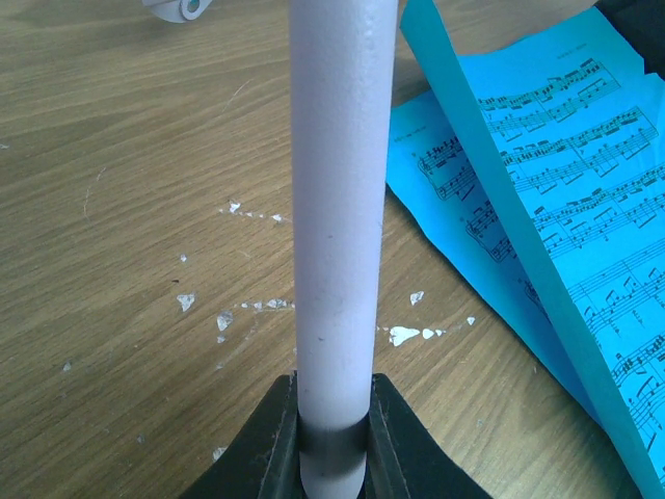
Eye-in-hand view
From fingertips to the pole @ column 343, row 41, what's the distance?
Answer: Roughly 3.0 inches
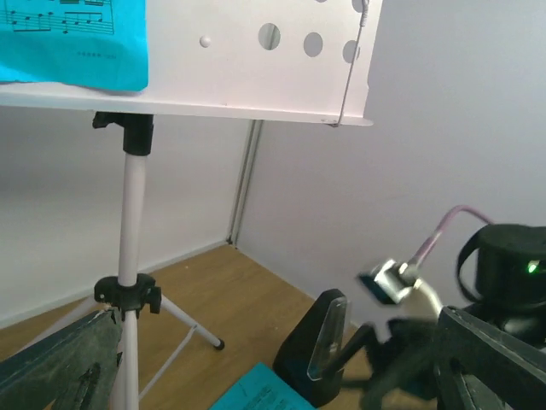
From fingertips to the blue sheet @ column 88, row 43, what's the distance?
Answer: Roughly 8.4 inches
